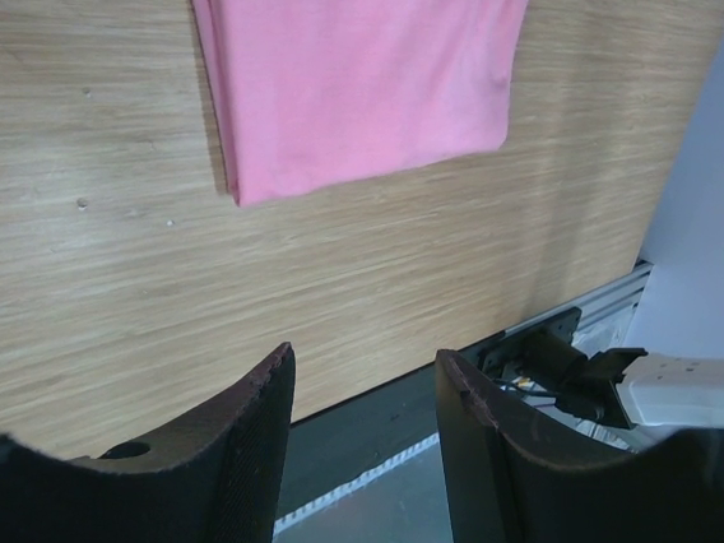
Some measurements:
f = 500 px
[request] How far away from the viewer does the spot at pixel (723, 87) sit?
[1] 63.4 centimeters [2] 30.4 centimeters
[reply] [1] 63.4 centimeters
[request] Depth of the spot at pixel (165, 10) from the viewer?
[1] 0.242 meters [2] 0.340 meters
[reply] [1] 0.242 meters
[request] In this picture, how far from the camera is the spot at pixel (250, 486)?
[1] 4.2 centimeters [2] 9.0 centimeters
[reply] [2] 9.0 centimeters
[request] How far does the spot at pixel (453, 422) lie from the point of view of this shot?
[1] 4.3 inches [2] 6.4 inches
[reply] [1] 4.3 inches
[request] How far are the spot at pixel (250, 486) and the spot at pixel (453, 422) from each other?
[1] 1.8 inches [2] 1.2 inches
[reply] [1] 1.8 inches
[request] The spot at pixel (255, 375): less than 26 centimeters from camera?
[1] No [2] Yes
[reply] [2] Yes
